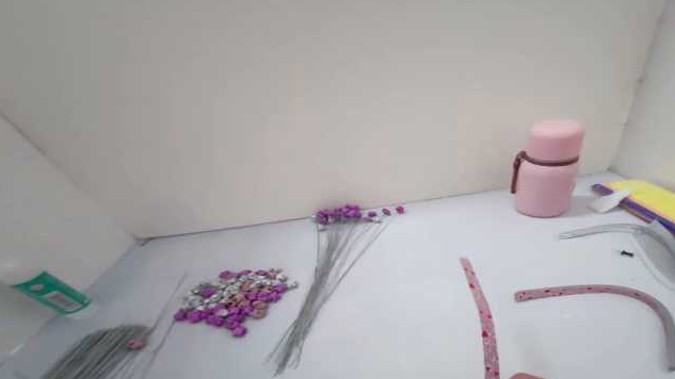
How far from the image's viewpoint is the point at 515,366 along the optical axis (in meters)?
0.22

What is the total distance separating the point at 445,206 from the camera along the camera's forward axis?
0.52 m

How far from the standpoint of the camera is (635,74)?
0.48 meters

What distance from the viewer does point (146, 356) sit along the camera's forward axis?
338 mm

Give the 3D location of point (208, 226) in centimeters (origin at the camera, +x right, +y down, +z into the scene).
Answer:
(-19.8, 8.5, 59.2)

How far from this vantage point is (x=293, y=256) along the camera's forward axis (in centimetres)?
45.7

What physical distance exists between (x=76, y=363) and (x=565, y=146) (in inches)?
24.09

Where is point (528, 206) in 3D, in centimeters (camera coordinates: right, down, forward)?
(27.6, 2.8, 43.9)

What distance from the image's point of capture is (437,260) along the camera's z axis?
0.39 meters

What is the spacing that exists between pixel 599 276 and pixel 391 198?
374mm

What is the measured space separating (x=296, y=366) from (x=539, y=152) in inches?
16.59

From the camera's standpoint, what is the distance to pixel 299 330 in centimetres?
32.3

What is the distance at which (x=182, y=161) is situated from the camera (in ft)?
2.54

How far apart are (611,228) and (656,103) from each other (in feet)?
0.94

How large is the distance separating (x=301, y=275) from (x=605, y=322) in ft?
1.11

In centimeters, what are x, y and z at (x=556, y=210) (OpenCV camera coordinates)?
(31.0, 3.3, 42.1)

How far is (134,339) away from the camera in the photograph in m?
0.36

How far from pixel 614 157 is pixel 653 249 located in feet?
1.01

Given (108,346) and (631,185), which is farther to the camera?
(631,185)
